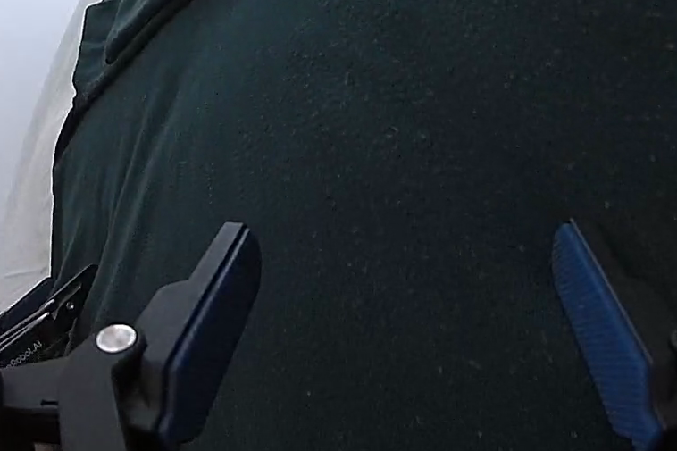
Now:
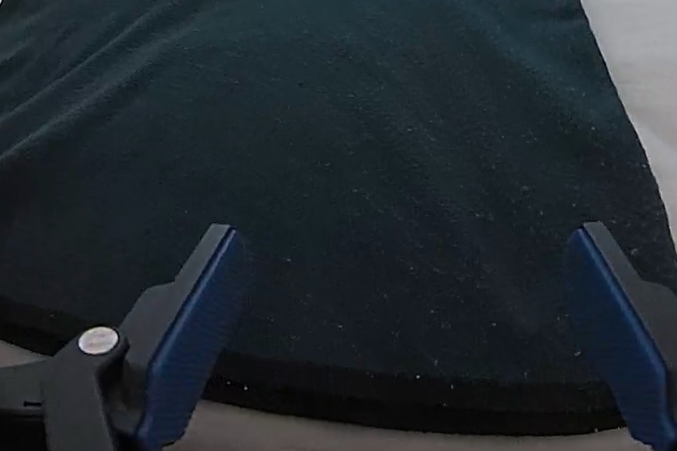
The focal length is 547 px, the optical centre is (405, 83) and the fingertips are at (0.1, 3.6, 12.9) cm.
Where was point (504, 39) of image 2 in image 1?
out of view
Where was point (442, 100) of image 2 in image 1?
[417, 57]
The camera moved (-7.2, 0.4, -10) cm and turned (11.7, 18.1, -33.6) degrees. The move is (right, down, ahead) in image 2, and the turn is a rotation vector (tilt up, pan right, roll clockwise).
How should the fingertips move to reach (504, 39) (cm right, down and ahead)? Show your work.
Match in image 1: out of view, so can't triangulate
Depth ≈ 30.6 cm
Right of the camera = (x - centre x) · depth / focal length = (504 - 405) · 30.6 / 547 = 5.5 cm
Down from the camera = (y - centre y) · depth / focal length = (39 - 83) · 30.6 / 547 = -2.5 cm
From the fingertips = (right, down, depth) - fingertips = (5.5, -2.5, 30.6) - (0.1, 3.6, 12.9) = (5.4, -6.1, 17.7) cm
If I closed now, would that point be between the fingertips? no
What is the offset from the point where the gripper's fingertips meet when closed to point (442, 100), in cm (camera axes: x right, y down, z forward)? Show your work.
Match in image 1: (417, 57)
Lens distortion: small
Without the rotation = (417, 57) rotated by (-11.7, -18.1, 33.6) degrees = (228, 125)
Parallax in x = 228 - 442 = -214 px
Pixels from centre = 228 - 405 = -177 px
Depth = (focal length · move right - pixels from centre · move ahead) / parallax = (547 · (-7.2) - (-177) · (-10)) / (-214) = (-3938.4 - 1770) / (-214) = -5708.4 / (-214) = 26.7 cm
Right of the camera = (x - centre x) · depth / focal length = (442 - 405) · 26.7 / 547 = 1.8 cm
Down from the camera = (y - centre y) · depth / focal length = (100 - 83) · 26.7 / 547 = 0.8 cm
From the fingertips = (right, down, depth) - fingertips = (1.8, 0.8, 26.7) - (0.1, 3.6, 12.9) = (1.7, -2.8, 13.8) cm
If I closed now, would that point be between the fingertips? no
